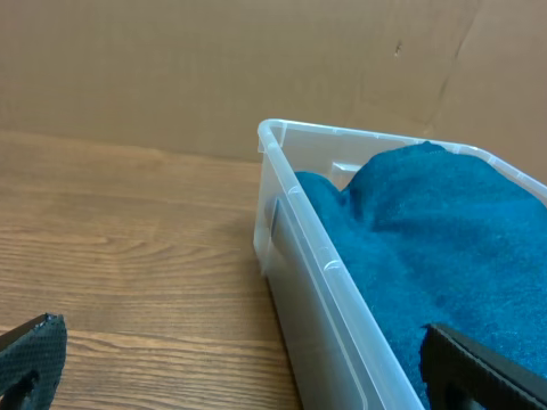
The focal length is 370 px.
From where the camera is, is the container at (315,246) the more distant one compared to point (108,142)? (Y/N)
N
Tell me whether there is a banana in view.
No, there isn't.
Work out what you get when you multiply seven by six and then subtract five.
Seven times six is 42, and subtracting five gives 37.
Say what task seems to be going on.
Handling a cloth in a bin
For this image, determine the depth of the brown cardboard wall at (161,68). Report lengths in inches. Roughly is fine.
21 inches
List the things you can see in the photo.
A clear plastic bin, a blue cloth, a wooden surface, a brown cardboard wall and dark gripper fingers.
